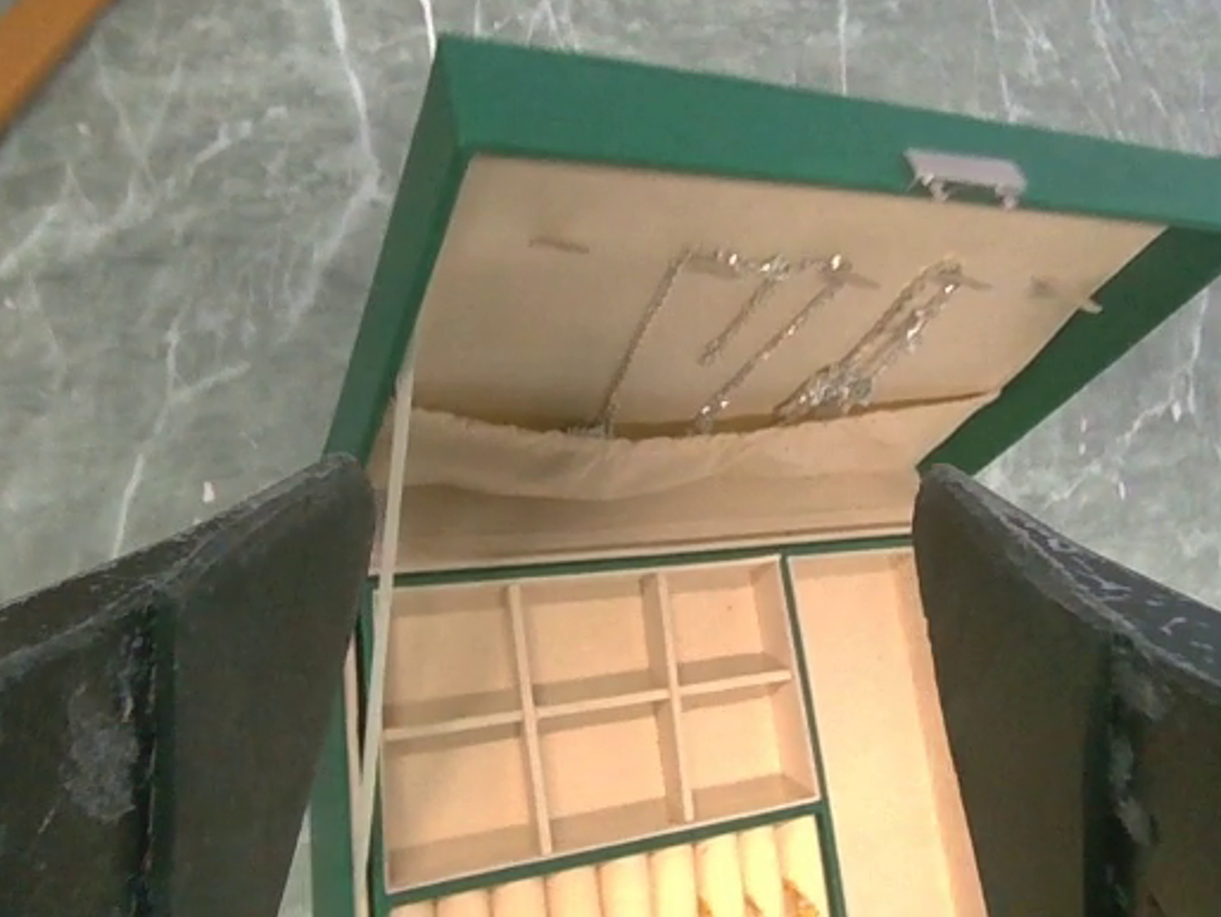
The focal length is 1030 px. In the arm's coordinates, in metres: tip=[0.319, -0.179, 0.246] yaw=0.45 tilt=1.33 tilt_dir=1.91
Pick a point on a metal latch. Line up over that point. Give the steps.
Metal latch: pixel (946, 172)
Where the gripper would land: (344, 662)
Offset right in the image ≈ 0.077 m
Offset up in the image ≈ 0.085 m
Image right, in the arm's axes = (cos(yaw), sin(yaw)) = (cos(0.45), sin(0.45)) = (0.900, 0.435)
Image up, in the arm's axes = (-sin(yaw), cos(yaw)) = (-0.435, 0.900)
Move = offset right · image right + offset up · image up = 0.077 · (0.900, 0.435) + 0.085 · (-0.435, 0.900) = (0.032, 0.110) m
New position = tip + move = (0.319, -0.179) + (0.032, 0.110) = (0.351, -0.069) m
Distance to move = √(0.032² + 0.110²) = 0.115 m
Lined up before the move (within 0.02 m)? 0.115 ≥ 0.02, so no
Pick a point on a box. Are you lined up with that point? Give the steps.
Box: pixel (744, 295)
Where the gripper would land: (344, 662)
Offset right in the image ≈ 0.066 m
Offset up in the image ≈ 0.085 m
Image right, in the arm's axes = (cos(yaw), sin(yaw)) = (cos(0.45), sin(0.45)) = (0.900, 0.435)
Image up, in the arm's axes = (-sin(yaw), cos(yaw)) = (-0.435, 0.900)
Move = offset right · image right + offset up · image up = 0.066 · (0.900, 0.435) + 0.085 · (-0.435, 0.900) = (0.022, 0.105) m
New position = tip + move = (0.319, -0.179) + (0.022, 0.105) = (0.341, -0.074) m
Distance to move = √(0.022² + 0.105²) = 0.107 m
Lined up (within 0.02 m)? 0.107 ≥ 0.02, so no
